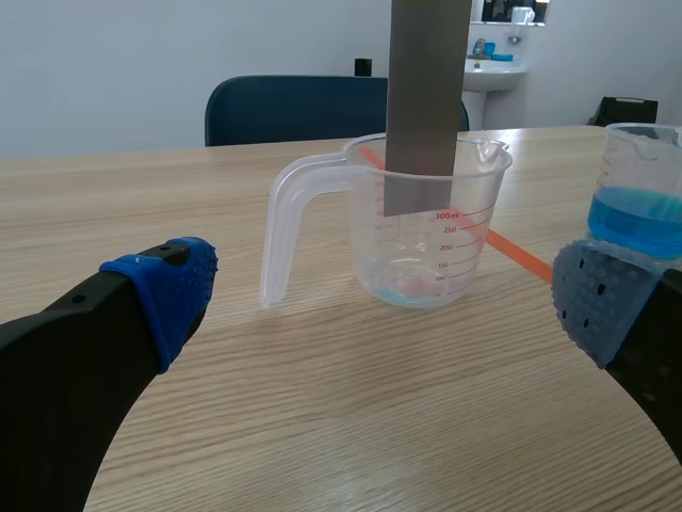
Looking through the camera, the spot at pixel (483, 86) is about 225.7 centimetres away.
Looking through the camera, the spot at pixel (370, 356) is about 21.6 centimetres away.
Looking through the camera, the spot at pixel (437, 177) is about 19.3 centimetres away.
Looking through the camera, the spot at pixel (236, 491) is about 15.0 centimetres away.
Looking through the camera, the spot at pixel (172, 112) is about 140.6 centimetres away.
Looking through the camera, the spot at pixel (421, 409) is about 18.6 centimetres away.
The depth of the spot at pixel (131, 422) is 17.4 centimetres.
